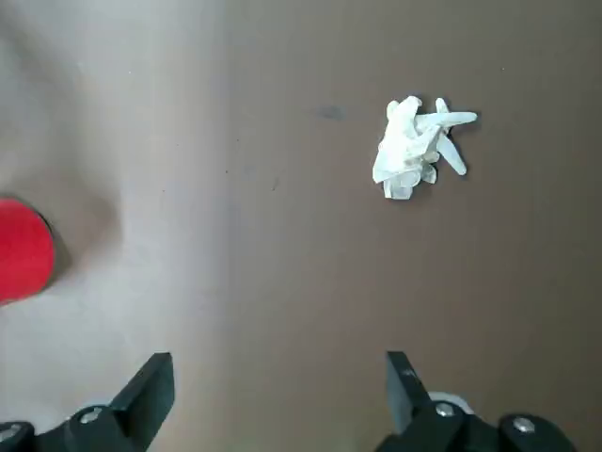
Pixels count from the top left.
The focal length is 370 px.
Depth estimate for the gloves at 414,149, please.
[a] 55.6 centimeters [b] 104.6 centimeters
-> a
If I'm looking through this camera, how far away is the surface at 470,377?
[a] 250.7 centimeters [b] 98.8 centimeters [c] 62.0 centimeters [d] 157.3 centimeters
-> c
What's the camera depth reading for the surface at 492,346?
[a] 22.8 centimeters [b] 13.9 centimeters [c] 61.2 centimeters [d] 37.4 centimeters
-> c
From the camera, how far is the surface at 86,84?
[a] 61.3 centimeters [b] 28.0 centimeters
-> a
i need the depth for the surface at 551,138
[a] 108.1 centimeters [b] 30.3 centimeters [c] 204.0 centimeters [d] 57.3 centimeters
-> d
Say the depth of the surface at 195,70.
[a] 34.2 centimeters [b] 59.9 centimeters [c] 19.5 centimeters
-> b
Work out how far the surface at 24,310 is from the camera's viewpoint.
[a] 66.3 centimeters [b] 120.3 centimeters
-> a
